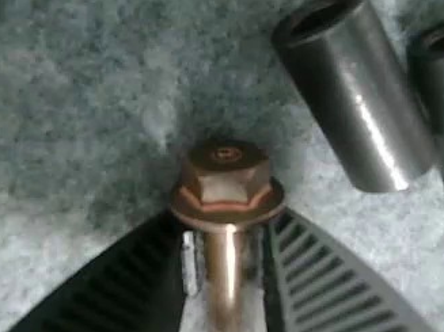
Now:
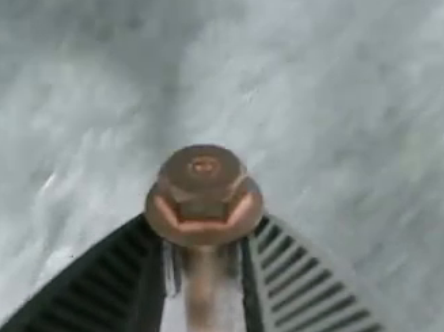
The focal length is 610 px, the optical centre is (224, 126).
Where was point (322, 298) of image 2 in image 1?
on the gripper
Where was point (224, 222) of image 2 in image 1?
moved
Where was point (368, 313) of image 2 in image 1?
on the gripper
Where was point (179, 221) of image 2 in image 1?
moved
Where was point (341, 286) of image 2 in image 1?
on the gripper
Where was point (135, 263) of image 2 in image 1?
on the gripper
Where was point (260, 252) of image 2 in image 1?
on the gripper
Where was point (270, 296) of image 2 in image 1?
on the gripper
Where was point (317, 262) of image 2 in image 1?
on the gripper
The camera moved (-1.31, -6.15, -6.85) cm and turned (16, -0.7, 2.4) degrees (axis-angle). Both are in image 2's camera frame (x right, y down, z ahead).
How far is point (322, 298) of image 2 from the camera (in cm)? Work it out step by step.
In image 1: it moves with the camera, so can't triangulate
Depth by eye ≈ 9.6 cm
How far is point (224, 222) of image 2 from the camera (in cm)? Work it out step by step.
In image 1: it moved, so can't triangulate
Depth by eye ≈ 10.9 cm
